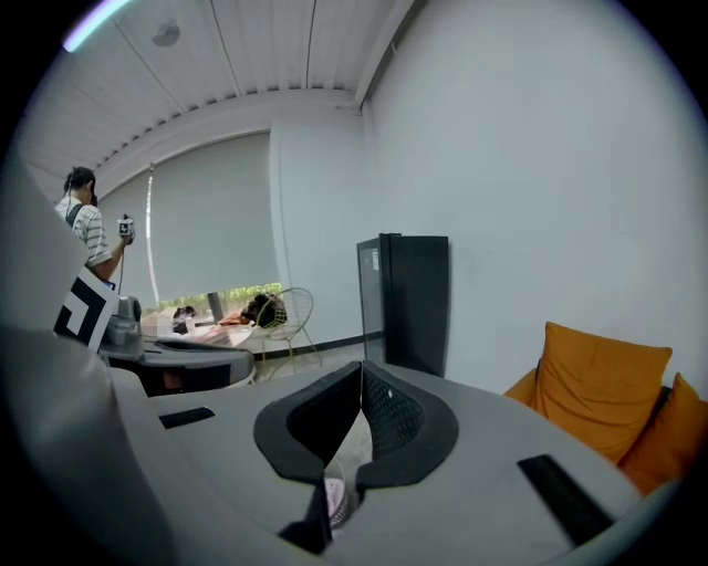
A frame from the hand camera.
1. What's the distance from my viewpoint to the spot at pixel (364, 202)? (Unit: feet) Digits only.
5
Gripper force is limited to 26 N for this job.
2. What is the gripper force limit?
The gripper force limit is 26 N.
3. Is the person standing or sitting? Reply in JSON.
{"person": "standing"}
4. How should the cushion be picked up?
Pinch a soft edge or corner firmly and lift it slowly.
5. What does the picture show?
A fisheye view past a grey gripper into a white-walled room with furniture and a person standing at the left.
